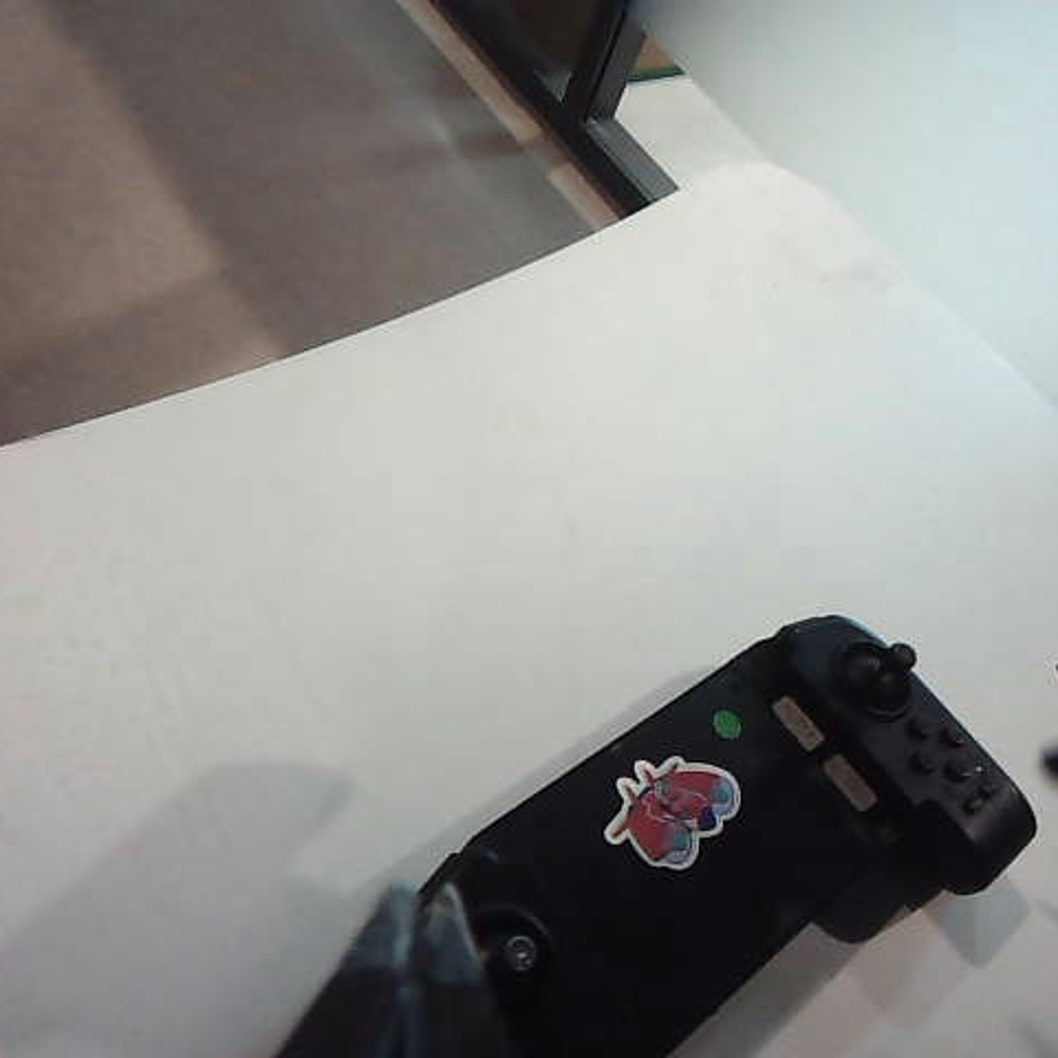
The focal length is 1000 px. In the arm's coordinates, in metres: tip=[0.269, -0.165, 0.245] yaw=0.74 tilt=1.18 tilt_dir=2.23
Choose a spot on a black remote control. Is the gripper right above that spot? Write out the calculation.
Black remote control: pixel (803, 787)
Where the gripper would land: below the picture
Error right in the picture ≈ 0.154 m
Error up in the picture ≈ 0.117 m
Picture right, in the arm's axes = (cos(yaw), sin(yaw)) = (cos(0.74), sin(0.74)) = (0.738, 0.674)
Picture up, in the arm's axes = (-sin(yaw), cos(yaw)) = (-0.674, 0.738)
Move = error right * picture right + error up * picture up = 0.154 * (0.738, 0.674) + 0.117 * (-0.674, 0.738) = (0.035, 0.190) m
New position = tip + move = (0.269, -0.165) + (0.035, 0.190) = (0.304, 0.025) m
Length of the move = sqrt(0.035^2 + 0.190^2) = 0.193 m
Lined up (within 0.02 m)? 0.193 >= 0.02, so no
